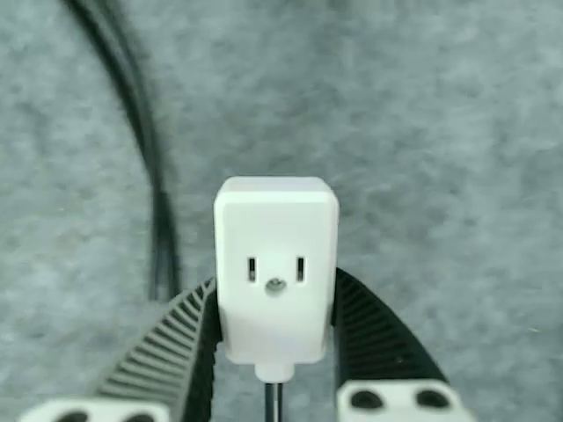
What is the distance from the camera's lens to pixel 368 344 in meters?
0.090

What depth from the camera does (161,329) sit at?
0.096 m

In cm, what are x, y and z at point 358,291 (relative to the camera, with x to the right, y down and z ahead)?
(2.4, 2.3, 11.1)

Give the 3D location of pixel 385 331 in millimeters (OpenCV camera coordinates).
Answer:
(27, 29, 95)

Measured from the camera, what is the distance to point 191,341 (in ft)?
0.303

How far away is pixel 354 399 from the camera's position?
0.074m

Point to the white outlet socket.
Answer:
(274, 255)

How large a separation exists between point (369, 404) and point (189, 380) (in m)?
0.035

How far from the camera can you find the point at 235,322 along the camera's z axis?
0.108m

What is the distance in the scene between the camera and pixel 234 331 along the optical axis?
10.9 centimetres

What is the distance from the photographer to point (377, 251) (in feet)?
0.506

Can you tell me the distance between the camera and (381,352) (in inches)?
3.45
